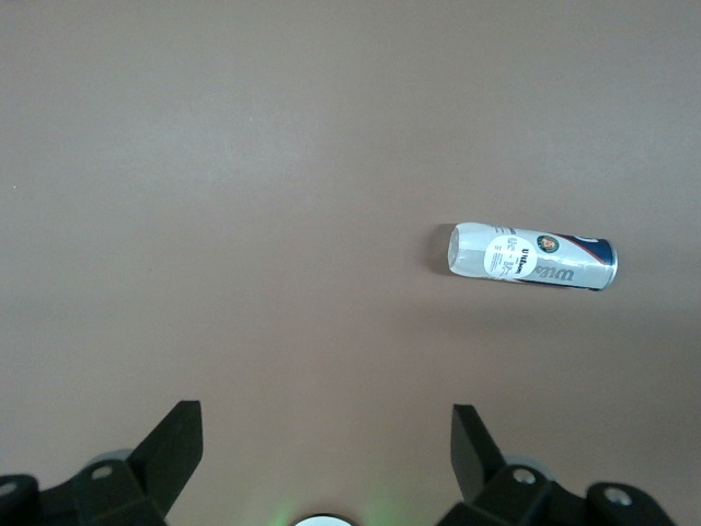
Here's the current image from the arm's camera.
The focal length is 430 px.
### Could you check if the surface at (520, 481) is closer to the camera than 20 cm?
yes

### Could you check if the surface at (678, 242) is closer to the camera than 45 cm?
no

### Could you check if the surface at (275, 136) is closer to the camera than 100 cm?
yes

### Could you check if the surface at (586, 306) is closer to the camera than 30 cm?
no

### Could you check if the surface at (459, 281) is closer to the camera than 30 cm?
no

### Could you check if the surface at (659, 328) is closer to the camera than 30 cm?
no

